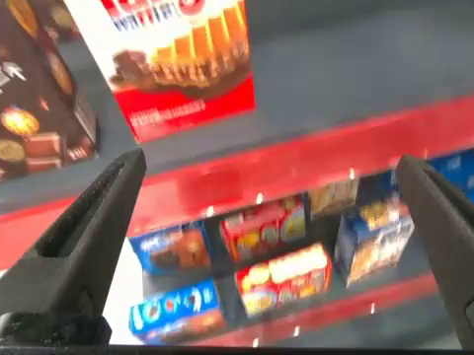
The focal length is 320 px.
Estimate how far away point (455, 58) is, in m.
0.317
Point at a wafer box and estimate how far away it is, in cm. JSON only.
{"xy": [180, 59], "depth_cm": 24.3}
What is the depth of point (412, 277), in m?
0.552
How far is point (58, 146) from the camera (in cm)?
27.0
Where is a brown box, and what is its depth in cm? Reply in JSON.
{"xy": [2, 89], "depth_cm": 23.1}
